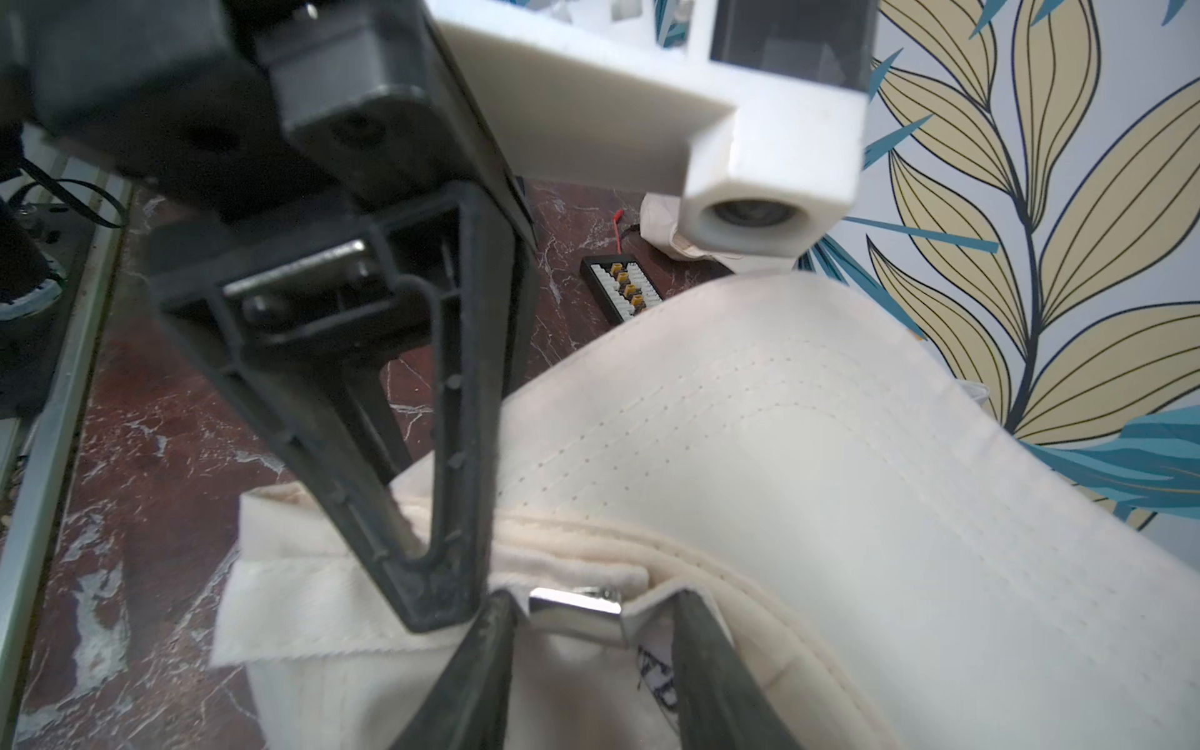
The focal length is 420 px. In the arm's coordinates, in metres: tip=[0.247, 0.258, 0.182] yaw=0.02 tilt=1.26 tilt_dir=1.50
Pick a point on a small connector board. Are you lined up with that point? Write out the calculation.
Small connector board: at (627, 295)
Going straight down, the gripper lands at: (592, 609)
Error right in the picture: about 0.077 m
Error up in the picture: about 0.332 m
Picture right, in the arm's axes = (cos(yaw), sin(yaw)) = (cos(0.02), sin(0.02)) = (1.000, 0.020)
Picture up, in the arm's axes = (-sin(yaw), cos(yaw)) = (-0.020, 1.000)
Move = error right * picture right + error up * picture up = 0.077 * (1.000, 0.020) + 0.332 * (-0.020, 1.000) = (0.070, 0.334) m
Goal = tip + move = (0.247, 0.258) + (0.070, 0.334) = (0.317, 0.592) m
Distance to move = sqrt(0.070^2 + 0.334^2) = 0.341 m
Lined up (within 0.02 m)? 0.341 >= 0.02, so no
